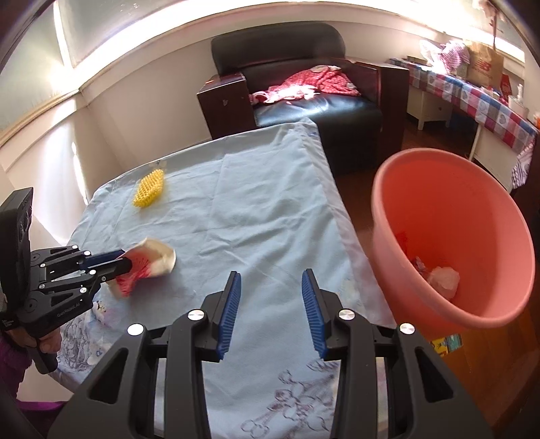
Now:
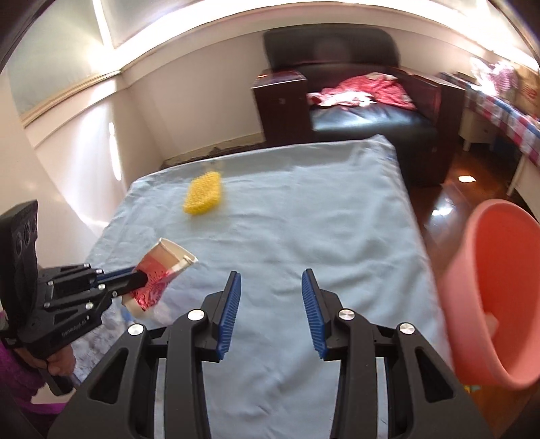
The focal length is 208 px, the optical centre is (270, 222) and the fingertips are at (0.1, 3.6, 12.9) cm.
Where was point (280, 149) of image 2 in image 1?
[213, 142]
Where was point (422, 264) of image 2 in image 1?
[332, 212]
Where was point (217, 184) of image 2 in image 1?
[160, 179]
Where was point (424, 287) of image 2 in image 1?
[335, 232]
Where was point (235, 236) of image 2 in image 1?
[173, 217]
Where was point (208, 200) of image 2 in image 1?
[151, 192]
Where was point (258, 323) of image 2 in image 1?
[186, 279]
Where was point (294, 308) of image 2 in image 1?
[216, 264]
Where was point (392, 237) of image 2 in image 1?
[303, 195]
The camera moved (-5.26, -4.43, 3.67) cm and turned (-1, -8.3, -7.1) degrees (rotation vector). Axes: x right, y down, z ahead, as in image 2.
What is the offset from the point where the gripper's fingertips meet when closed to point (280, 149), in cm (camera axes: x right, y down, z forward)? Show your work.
In image 1: (213, 142)
Lens distortion: too large to triangulate
Depth ≈ 33.6 cm
Right of the camera ≈ 1.7 cm
Down from the camera ≈ -12.4 cm
From the fingertips = (right, down, depth) − fingertips = (1.7, -12.4, 33.6) − (0.1, 3.6, 12.9) = (1.6, -16.0, 20.7) cm
Is that point where the fingertips would close? no
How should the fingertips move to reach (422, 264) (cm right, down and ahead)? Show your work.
In image 1: (332, 212)
Lens distortion: too large to triangulate
Depth ≈ 15.7 cm
Right of the camera ≈ 14.5 cm
Down from the camera ≈ 4.0 cm
From the fingertips = (right, down, depth) − fingertips = (14.5, 4.0, 15.7) − (0.1, 3.6, 12.9) = (14.4, 0.4, 2.8) cm
Is that point where the fingertips would close? no
